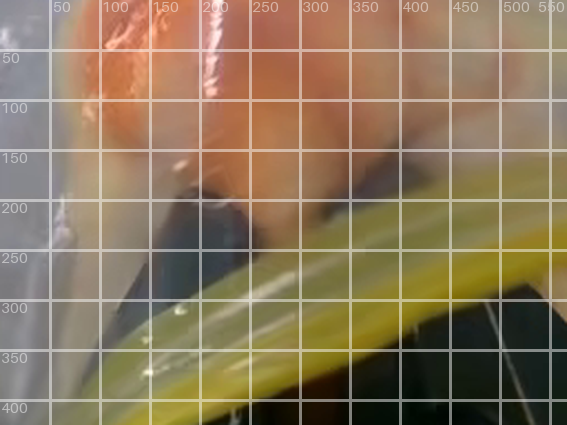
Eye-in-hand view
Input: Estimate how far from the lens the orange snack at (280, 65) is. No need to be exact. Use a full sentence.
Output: From the viewpoint of this photo, the orange snack at (280, 65) is 78 mm away.
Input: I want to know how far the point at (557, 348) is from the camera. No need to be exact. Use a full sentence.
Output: The camera sees the point at (557, 348) at a depth of 67 mm.
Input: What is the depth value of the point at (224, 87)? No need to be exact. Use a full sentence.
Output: The depth of the point at (224, 87) is 78 mm.
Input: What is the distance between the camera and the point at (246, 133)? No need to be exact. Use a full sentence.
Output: The point at (246, 133) appears at a camera distance of 77 mm.
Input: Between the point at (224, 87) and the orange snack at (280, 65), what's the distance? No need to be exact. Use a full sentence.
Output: The distance separating the point at (224, 87) and the orange snack at (280, 65) is roughly 5 mm.
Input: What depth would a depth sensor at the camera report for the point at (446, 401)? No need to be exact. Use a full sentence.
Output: The camera is separated from the point at (446, 401) by 64 mm.
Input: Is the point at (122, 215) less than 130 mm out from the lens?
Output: Yes.
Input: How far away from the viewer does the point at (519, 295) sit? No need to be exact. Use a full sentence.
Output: The z-distance from the camera to the point at (519, 295) is 72 mm.
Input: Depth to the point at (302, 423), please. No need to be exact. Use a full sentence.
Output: The distance from the camera to the point at (302, 423) is 70 mm.
